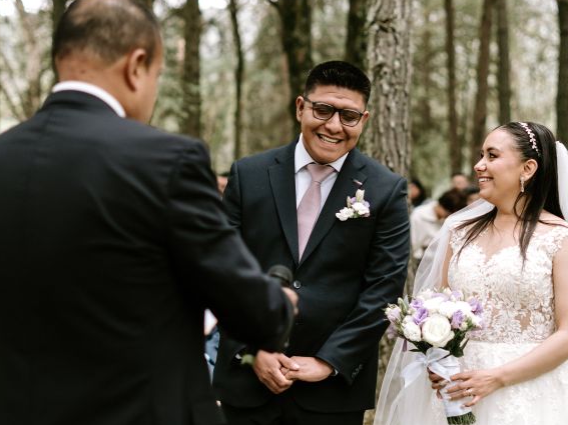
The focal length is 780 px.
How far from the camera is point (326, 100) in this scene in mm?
3879

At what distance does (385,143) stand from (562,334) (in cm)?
295

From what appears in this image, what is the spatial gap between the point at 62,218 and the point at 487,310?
2.72 metres

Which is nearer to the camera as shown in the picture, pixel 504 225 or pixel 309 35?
pixel 504 225

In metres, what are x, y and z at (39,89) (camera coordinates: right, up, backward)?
(-5.41, 2.73, -17.40)

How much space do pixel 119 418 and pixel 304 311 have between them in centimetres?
154

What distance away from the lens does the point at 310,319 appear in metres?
3.76

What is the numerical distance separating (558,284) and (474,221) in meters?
0.68

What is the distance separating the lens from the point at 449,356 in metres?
4.01

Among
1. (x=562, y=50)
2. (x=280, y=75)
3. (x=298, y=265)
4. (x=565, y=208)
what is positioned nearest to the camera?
(x=298, y=265)

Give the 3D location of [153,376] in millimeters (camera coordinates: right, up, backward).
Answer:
(-395, -499, -2379)

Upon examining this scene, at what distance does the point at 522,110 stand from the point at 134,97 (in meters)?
27.7

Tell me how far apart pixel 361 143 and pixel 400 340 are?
2852 millimetres

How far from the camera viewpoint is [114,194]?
2.26m

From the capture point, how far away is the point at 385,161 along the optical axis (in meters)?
6.59

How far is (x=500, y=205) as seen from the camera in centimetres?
437

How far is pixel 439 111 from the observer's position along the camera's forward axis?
87.1 ft

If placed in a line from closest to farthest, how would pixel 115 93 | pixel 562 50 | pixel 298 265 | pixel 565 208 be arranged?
1. pixel 115 93
2. pixel 298 265
3. pixel 565 208
4. pixel 562 50

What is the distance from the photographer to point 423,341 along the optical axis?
3.93 meters

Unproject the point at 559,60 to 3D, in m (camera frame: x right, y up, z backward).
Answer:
(4.44, 2.45, -12.52)

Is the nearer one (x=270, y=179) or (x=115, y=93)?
(x=115, y=93)

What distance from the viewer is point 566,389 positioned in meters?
4.13
